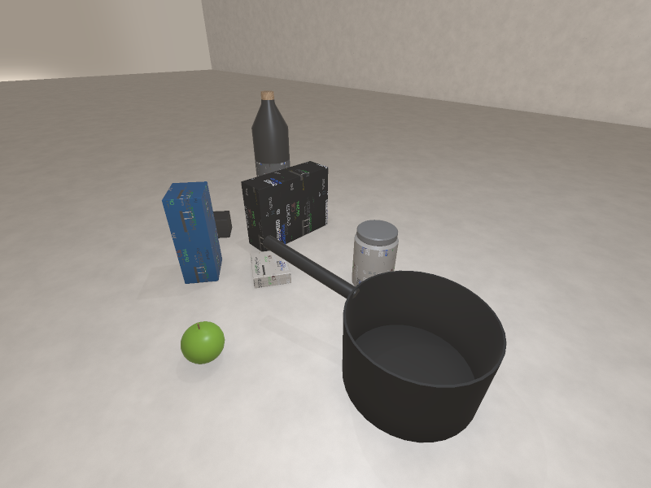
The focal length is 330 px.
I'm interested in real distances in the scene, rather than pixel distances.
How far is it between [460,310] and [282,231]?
421 mm

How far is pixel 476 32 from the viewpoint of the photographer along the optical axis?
227.2 centimetres

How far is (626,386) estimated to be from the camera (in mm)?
469

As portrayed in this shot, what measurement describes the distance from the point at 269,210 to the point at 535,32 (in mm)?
2331

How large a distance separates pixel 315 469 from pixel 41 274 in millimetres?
674

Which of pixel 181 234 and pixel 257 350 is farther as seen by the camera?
pixel 181 234

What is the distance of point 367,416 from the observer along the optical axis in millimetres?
419

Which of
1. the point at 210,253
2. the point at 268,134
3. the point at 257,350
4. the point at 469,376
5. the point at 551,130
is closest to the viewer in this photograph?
the point at 469,376

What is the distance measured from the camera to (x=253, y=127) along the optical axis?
77.4 cm

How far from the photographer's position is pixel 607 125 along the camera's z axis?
1895 millimetres

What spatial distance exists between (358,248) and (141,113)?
207.6 centimetres

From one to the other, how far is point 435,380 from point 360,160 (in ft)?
3.273

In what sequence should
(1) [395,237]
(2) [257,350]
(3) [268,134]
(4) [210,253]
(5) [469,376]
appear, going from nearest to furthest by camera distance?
1. (5) [469,376]
2. (2) [257,350]
3. (1) [395,237]
4. (4) [210,253]
5. (3) [268,134]

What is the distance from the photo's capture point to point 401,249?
30.20 inches

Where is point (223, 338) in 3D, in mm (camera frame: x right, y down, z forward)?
(-153, 142, 492)

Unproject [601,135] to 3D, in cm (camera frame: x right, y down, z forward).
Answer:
(143.3, -56.3, 170.0)

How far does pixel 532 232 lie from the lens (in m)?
0.841

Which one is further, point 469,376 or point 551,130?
point 551,130

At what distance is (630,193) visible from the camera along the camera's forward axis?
1056 millimetres

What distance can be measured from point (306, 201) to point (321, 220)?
0.088 m

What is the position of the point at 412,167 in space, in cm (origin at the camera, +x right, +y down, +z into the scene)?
(33.5, -29.4, 125.5)

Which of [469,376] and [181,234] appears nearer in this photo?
[469,376]

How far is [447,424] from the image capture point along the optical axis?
382 millimetres
